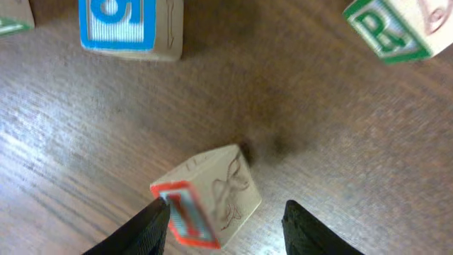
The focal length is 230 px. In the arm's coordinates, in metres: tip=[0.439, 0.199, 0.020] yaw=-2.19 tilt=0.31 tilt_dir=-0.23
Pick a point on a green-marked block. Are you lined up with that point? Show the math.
Green-marked block: at (396, 28)
Going straight down, the gripper lands at: (224, 211)
Error right in the picture ~ 0.058 m
Error up in the picture ~ 0.071 m
Picture right, in the arm's axes = (cos(yaw), sin(yaw)) = (cos(-2.19), sin(-2.19)) = (-0.580, -0.814)
Picture up, in the arm's axes = (-sin(yaw), cos(yaw)) = (0.814, -0.580)
Move = error right * picture right + error up * picture up = 0.058 * (-0.580, -0.814) + 0.071 * (0.814, -0.580) = (0.024, -0.088) m
New position = tip + move = (0.439, 0.199) + (0.024, -0.088) = (0.463, 0.111) m
Distance to move = sqrt(0.024**2 + (-0.088)**2) = 0.091 m
Lined up (within 0.02 m)? 0.091 >= 0.02, so no
